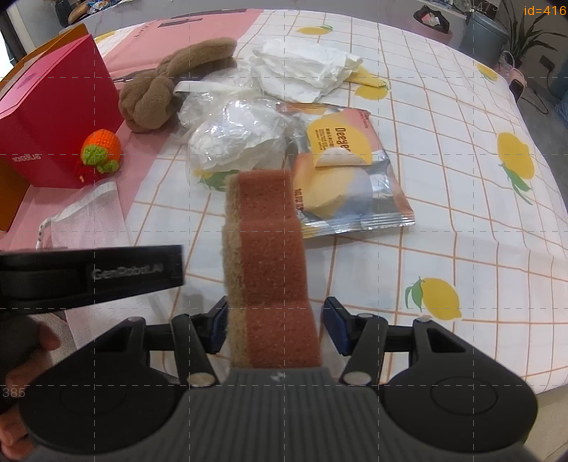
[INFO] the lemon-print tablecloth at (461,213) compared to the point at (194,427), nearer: The point at (194,427)
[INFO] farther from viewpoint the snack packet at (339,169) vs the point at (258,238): The snack packet at (339,169)
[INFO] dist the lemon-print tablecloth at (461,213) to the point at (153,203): 262 millimeters
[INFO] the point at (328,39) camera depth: 315 millimeters
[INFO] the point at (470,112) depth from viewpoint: 250 millimeters
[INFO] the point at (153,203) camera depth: 201 millimeters
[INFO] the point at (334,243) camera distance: 185 millimeters
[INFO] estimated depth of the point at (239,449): 37 millimeters
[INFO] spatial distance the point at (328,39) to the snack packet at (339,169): 293 millimeters
